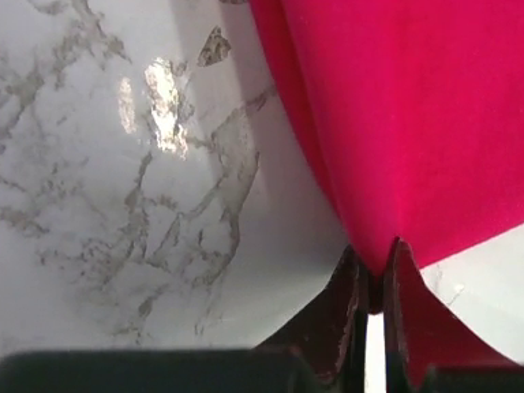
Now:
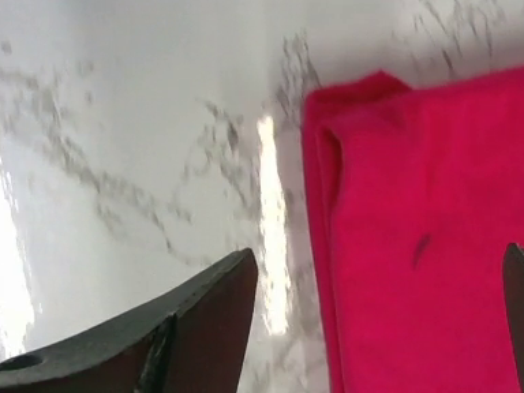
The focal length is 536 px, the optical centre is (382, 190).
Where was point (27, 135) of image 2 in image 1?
out of view
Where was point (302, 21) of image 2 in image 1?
out of view
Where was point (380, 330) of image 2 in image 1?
out of view
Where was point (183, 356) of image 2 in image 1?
on the gripper
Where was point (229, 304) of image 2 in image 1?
on the gripper
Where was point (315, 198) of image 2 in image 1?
out of view
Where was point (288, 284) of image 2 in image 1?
out of view
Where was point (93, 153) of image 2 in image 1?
out of view
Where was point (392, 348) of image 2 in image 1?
out of view
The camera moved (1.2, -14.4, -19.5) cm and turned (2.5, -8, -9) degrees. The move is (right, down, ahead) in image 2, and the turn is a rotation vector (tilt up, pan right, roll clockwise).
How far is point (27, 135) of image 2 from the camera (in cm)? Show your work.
Same point in image 1: out of view, so can't triangulate
Estimated depth ≈ 20.2 cm
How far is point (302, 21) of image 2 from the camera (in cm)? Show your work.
Same point in image 1: out of view, so can't triangulate
Estimated depth ≈ 23.9 cm
